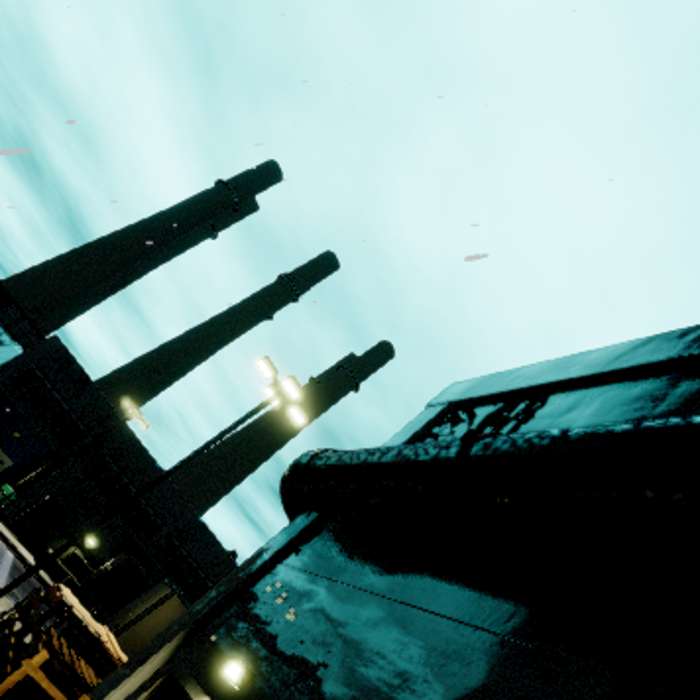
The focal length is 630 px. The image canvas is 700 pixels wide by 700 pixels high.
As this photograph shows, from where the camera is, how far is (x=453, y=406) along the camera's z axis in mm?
13592

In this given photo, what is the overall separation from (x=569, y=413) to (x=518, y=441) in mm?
3725

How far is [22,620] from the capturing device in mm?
15884

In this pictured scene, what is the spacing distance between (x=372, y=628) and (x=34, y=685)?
7743mm

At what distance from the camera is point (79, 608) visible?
1471cm

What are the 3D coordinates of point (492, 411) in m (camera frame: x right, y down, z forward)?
(2.81, 1.27, 11.87)

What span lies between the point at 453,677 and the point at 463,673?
108 millimetres

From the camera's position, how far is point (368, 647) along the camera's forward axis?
689 cm

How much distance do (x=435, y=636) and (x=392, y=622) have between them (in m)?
0.91

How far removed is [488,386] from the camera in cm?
1288

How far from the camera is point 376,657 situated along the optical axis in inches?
260

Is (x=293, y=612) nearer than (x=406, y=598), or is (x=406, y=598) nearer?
(x=406, y=598)

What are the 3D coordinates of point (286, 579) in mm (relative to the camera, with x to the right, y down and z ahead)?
(-1045, 3993, 10460)

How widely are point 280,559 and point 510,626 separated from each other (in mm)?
6194

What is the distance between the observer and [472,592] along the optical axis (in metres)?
6.65

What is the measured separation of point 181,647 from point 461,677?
6598 millimetres

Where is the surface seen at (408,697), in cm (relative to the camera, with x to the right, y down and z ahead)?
(58, 340, 566)

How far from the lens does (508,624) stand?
227 inches

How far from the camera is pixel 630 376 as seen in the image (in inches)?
370
